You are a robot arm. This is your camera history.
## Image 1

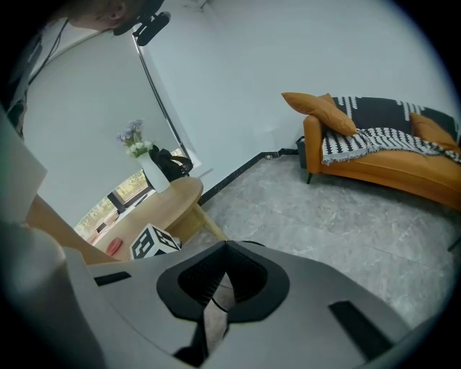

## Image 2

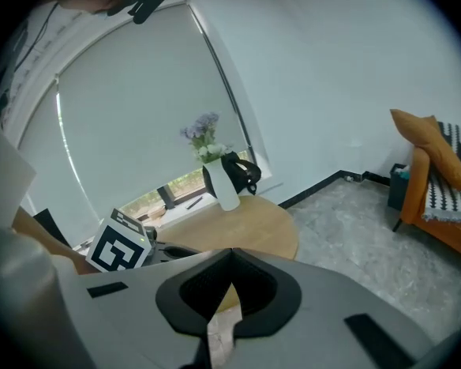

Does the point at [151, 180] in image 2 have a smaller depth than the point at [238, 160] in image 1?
yep
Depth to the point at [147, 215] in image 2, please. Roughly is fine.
105 centimeters
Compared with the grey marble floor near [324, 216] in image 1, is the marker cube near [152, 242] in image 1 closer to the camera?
yep
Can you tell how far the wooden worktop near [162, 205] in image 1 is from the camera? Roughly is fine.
43 centimeters
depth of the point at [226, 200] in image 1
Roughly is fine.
107 centimeters
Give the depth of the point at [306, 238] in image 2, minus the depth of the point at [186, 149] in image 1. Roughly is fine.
-43 centimeters
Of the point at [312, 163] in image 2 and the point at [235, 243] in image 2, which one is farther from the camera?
the point at [312, 163] in image 2
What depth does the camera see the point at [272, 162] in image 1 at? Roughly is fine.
137 centimeters
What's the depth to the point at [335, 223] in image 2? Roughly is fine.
68 centimeters
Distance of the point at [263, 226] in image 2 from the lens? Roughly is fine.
37 centimeters
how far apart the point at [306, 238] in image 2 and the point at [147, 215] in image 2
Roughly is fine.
141 centimeters
